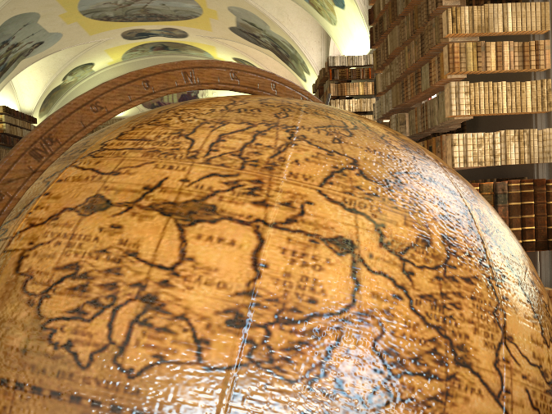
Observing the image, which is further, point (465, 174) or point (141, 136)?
point (465, 174)

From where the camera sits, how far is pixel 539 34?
600cm

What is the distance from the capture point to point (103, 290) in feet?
2.30

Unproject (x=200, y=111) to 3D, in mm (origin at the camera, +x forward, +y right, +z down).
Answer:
(897, -92, -116)

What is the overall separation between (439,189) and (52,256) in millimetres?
435

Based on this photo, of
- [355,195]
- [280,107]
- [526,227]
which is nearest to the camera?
[355,195]

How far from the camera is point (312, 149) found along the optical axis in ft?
2.66

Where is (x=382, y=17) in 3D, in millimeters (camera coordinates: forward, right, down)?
(8525, 1246, -2195)

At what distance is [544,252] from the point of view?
6299 mm

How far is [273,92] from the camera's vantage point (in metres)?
1.14

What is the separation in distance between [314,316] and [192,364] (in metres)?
0.12

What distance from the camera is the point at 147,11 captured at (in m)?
24.2

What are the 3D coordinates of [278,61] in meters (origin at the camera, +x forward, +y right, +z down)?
(25.60, 0.11, -5.05)

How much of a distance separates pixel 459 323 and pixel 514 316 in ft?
0.32

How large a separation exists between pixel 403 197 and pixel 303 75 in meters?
23.6

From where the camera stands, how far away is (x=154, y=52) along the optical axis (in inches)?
1206

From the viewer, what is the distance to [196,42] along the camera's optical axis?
28.6 metres

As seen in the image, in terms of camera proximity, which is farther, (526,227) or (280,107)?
(526,227)

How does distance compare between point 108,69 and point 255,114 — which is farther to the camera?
point 108,69

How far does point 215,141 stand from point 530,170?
615 cm

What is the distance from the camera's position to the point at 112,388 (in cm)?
66

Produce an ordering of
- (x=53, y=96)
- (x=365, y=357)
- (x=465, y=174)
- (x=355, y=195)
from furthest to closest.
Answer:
(x=53, y=96)
(x=465, y=174)
(x=355, y=195)
(x=365, y=357)

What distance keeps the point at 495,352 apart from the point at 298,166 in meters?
0.28
